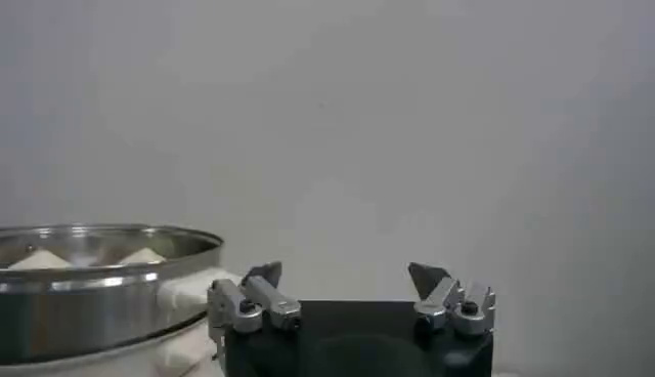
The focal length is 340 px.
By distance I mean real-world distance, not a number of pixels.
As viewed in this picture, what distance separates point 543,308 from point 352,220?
0.353m

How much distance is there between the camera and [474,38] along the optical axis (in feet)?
1.745

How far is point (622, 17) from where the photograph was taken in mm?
506

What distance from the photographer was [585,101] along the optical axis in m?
0.525

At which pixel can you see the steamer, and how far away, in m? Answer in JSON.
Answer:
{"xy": [92, 287], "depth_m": 0.264}

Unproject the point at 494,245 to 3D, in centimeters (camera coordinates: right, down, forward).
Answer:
(27.7, 8.5, 57.4)

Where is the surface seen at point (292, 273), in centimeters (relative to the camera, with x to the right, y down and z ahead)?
(-7.4, 14.4, 63.0)

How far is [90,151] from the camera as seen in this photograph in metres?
0.638

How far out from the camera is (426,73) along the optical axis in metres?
0.549

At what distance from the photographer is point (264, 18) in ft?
1.852

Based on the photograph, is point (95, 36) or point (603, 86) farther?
point (95, 36)

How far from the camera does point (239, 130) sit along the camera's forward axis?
1.972 feet

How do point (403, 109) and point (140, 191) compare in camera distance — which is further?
point (140, 191)

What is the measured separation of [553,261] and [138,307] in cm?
59.7

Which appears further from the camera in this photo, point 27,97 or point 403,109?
point 27,97

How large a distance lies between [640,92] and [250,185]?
64.4 centimetres

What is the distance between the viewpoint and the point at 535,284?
56.4 centimetres

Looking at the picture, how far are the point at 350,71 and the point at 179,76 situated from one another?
0.303 meters
